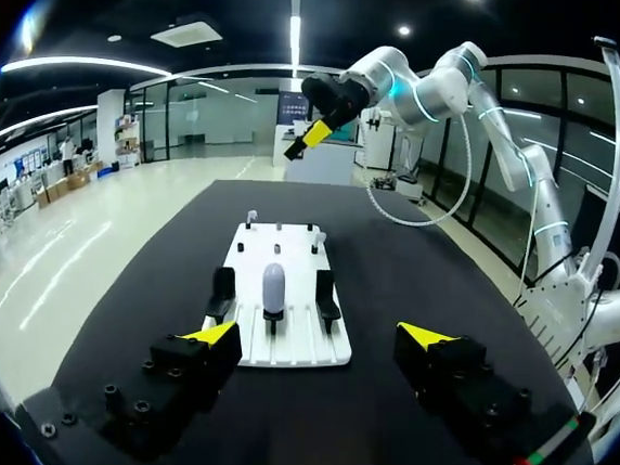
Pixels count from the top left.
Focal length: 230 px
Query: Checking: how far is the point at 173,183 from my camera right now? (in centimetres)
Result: 289.2 cm.
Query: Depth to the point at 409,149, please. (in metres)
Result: 2.765 m.
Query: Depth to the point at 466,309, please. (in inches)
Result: 10.4 in.
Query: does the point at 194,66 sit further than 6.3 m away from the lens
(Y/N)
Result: N.
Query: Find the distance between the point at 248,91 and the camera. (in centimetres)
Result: 412.2 cm.
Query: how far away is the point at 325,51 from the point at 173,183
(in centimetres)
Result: 352.0 cm.
